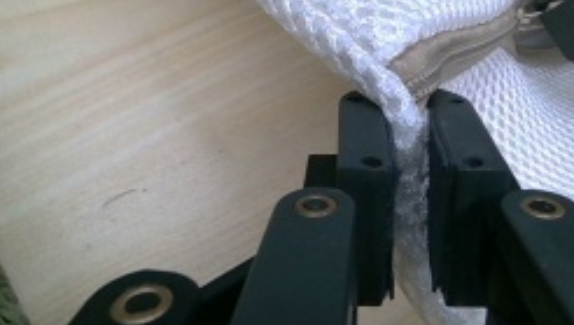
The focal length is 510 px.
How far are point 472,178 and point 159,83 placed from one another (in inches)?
4.72

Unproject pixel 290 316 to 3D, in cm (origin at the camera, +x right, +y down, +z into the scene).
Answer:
(0.1, 1.7, 5.6)

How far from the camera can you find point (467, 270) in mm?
80

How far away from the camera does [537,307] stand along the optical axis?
0.06 metres

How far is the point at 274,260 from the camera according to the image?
0.07m

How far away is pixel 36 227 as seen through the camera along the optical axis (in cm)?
14.7

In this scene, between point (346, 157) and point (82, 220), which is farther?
point (82, 220)

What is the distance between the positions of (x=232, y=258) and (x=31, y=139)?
0.07m

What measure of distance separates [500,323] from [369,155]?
3.3 centimetres

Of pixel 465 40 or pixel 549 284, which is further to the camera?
pixel 465 40

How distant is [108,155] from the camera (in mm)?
157

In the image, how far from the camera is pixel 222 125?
0.17 m

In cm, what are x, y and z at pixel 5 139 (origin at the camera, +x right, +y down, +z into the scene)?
(-7.8, -0.7, 15.6)

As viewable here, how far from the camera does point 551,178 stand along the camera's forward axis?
0.467 feet

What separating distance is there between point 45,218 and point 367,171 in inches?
4.06

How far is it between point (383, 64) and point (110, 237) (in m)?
0.09

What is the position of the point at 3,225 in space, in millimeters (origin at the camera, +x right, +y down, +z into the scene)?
(-73, 16, 146)

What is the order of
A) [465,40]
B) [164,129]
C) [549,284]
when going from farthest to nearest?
1. [164,129]
2. [465,40]
3. [549,284]

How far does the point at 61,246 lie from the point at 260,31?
9.3 cm

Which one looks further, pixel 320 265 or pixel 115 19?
pixel 115 19

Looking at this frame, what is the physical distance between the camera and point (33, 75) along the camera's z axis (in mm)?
166

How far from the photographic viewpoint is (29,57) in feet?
0.55

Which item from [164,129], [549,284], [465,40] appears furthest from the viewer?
[164,129]
